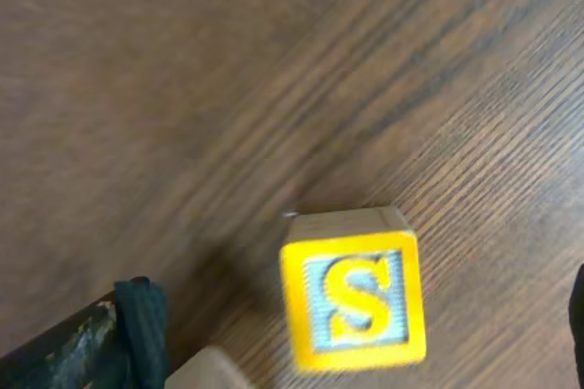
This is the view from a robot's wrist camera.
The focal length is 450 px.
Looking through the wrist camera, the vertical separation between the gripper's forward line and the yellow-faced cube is 6 millimetres up.
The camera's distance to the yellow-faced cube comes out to 99 millimetres.
